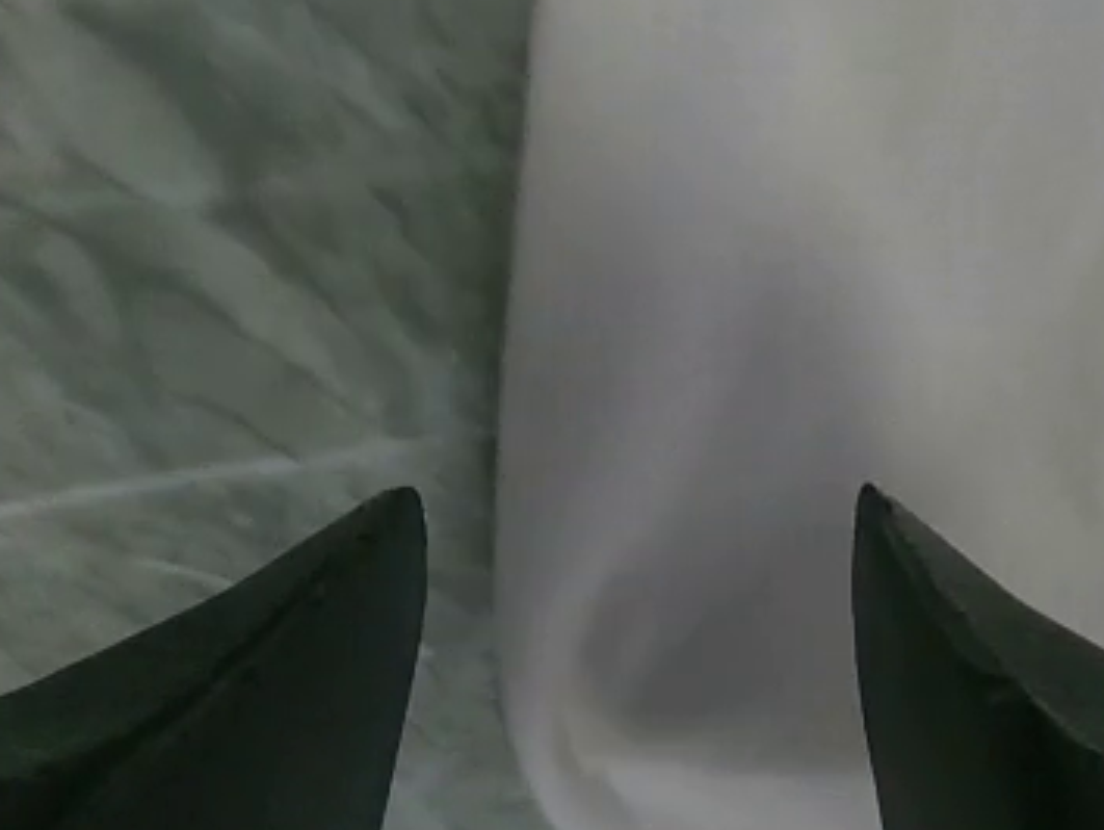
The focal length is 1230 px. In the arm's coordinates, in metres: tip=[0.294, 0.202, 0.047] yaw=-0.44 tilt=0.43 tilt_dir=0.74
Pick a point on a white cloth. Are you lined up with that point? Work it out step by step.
White cloth: at (1093, 60)
Spot straight below the gripper: (602, 393)
Error right in the image: about 0.067 m
Error up in the image: about 0.046 m
Image right, in the arm's axes = (cos(yaw), sin(yaw)) = (cos(-0.44), sin(-0.44)) = (0.905, -0.426)
Image up, in the arm's axes = (-sin(yaw), cos(yaw)) = (0.426, 0.905)
Move = error right * image right + error up * image up = 0.067 * (0.905, -0.426) + 0.046 * (0.426, 0.905) = (0.080, 0.013) m
Target = tip + move = (0.294, 0.202) + (0.080, 0.013) = (0.374, 0.215) m
Distance to move = sqrt(0.080^2 + 0.013^2) = 0.081 m
Lined up (within 0.02 m)? 0.081 >= 0.02, so no
